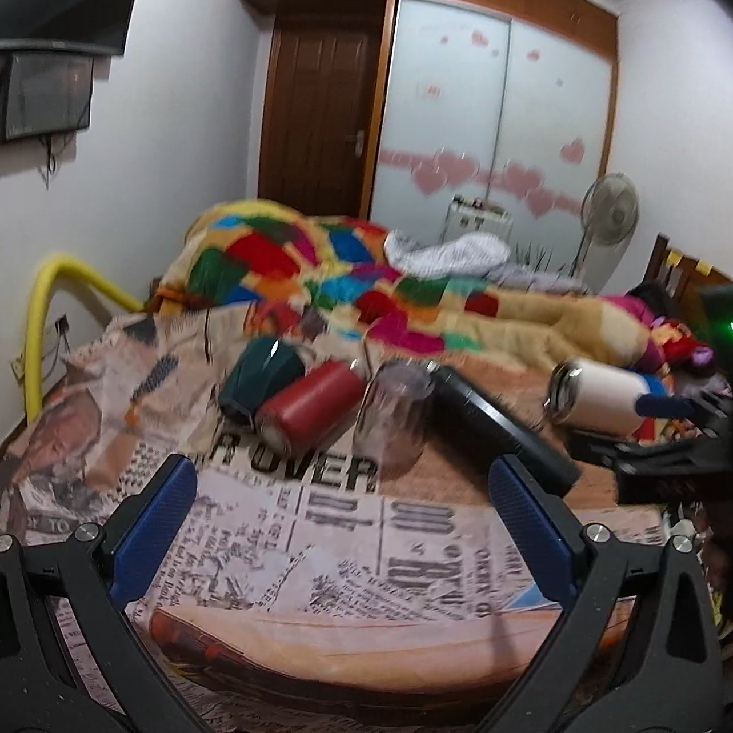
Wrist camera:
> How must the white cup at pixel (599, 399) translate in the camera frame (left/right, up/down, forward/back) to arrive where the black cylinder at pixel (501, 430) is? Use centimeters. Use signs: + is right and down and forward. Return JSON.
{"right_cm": -15.8, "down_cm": 1.8, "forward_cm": -3.5}
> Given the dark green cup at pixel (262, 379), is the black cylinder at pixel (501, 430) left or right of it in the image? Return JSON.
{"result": "right"}
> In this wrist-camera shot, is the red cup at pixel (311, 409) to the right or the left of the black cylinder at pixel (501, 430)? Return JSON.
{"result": "left"}
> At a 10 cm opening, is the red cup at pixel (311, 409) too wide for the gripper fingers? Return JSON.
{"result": false}
